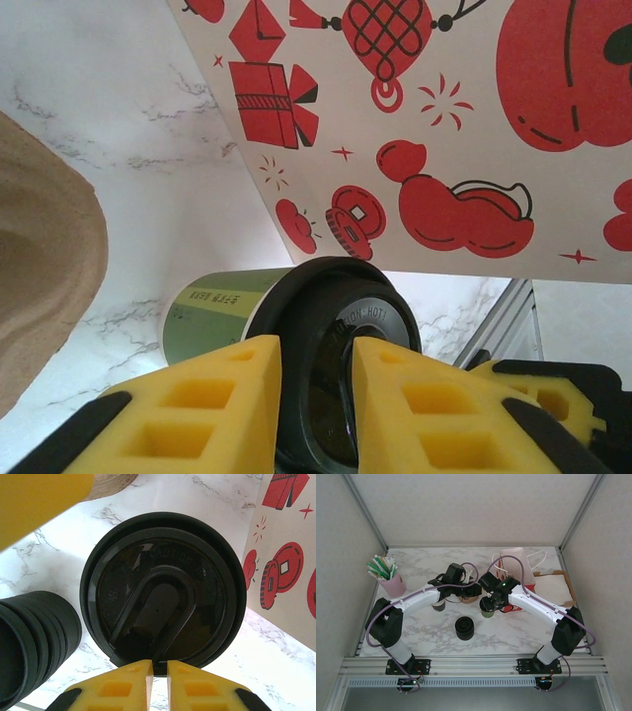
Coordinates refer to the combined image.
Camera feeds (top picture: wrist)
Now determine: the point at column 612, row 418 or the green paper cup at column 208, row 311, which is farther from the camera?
It's the green paper cup at column 208, row 311.
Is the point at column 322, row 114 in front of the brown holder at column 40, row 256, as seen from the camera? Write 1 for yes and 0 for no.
0
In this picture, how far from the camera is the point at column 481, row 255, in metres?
Roughly 0.183 m.
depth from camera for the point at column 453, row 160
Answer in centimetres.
The depth is 16.3 cm.
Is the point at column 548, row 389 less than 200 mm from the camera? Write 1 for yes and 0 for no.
1
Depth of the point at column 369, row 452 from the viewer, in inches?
I'd say 2.9 in.
